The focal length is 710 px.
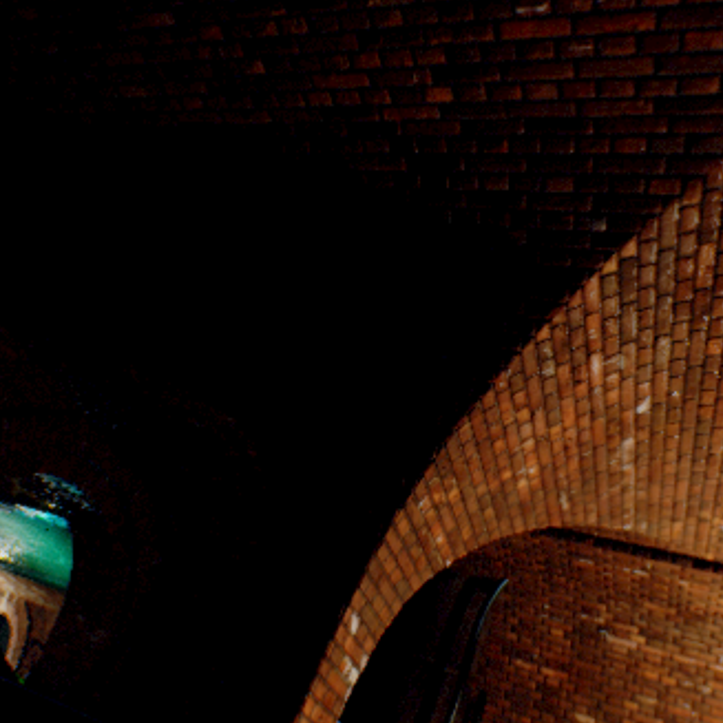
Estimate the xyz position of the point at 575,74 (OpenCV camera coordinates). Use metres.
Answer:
(0.89, -1.19, 2.85)

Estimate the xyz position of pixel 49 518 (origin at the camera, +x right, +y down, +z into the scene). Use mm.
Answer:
(-5026, 2525, 11810)

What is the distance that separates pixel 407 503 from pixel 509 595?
4.09 m

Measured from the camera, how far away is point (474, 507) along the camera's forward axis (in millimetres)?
4459

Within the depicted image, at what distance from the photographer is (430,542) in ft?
14.2

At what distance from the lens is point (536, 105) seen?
3.03 m

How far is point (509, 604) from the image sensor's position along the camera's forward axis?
24.5 feet

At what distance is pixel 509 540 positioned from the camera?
659cm

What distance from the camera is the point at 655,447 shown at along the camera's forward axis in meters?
4.61

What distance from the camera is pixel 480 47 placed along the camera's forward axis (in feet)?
9.58

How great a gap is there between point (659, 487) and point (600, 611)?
256 cm

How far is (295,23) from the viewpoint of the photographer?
3170 millimetres

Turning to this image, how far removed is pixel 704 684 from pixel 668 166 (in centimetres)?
572

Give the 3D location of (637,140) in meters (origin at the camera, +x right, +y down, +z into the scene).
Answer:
(1.23, -0.99, 3.06)

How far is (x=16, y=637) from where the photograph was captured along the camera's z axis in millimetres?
21996

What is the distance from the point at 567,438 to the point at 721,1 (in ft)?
8.65
